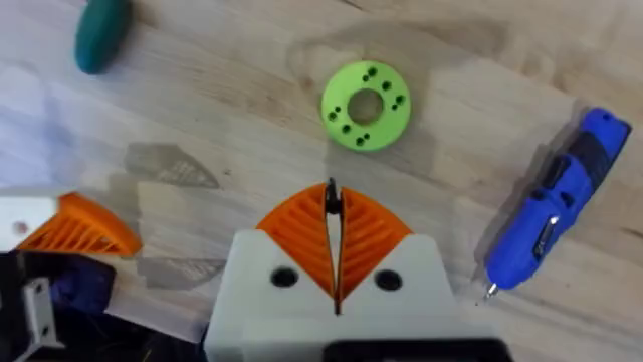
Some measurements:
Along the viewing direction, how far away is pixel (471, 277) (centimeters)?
45.0

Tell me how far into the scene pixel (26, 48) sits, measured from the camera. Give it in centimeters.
37.6

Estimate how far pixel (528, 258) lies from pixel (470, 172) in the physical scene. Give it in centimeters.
11.0

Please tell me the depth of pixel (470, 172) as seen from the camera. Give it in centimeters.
40.6

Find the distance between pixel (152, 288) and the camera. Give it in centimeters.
47.3

